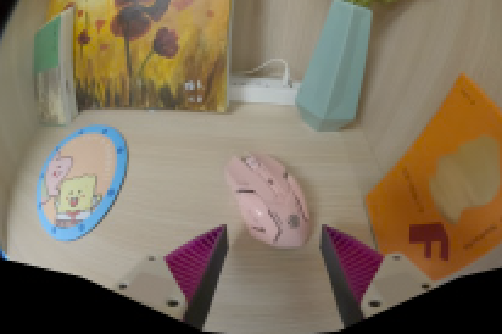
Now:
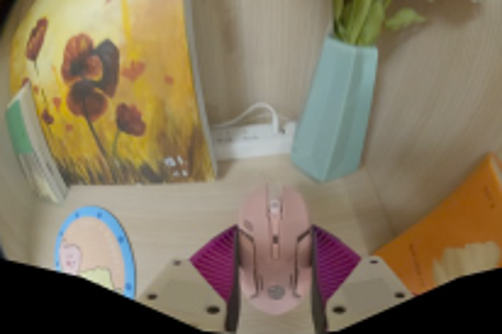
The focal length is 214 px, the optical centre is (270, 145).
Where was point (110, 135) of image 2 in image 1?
[143, 55]
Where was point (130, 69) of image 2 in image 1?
[180, 1]
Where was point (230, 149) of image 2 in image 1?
[243, 92]
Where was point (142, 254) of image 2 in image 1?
[138, 163]
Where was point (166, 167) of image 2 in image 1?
[185, 90]
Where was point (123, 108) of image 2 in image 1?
[163, 31]
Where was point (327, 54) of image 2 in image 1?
[334, 9]
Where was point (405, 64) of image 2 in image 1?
[397, 33]
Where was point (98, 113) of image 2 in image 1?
[138, 34]
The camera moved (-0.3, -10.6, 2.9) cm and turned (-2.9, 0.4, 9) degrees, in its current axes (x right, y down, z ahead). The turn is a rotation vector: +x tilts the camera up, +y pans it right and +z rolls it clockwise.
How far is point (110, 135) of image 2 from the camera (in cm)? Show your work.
In image 1: (143, 55)
Lens distortion: too large to triangulate
Estimated depth ≈ 22.7 cm
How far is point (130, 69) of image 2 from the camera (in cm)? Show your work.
In image 1: (180, 1)
Lens distortion: too large to triangulate
Estimated depth ≈ 18.7 cm
